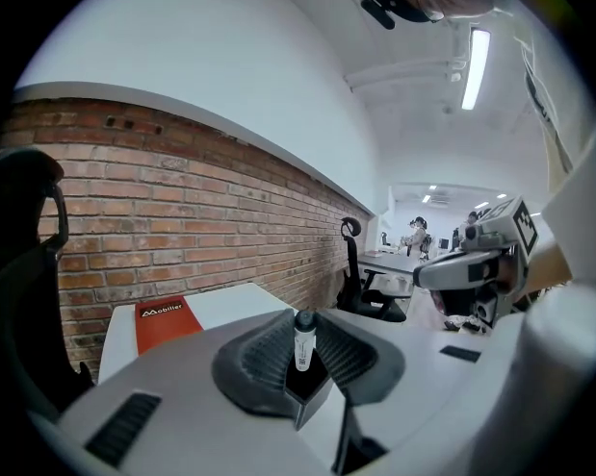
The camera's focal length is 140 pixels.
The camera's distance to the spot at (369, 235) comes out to 2.64 metres.
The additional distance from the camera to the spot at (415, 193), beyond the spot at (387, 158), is 2.06 metres.
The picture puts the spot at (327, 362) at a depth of 0.08 metres.
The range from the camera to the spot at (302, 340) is 0.10 metres.
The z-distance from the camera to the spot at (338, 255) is 1.63 metres.
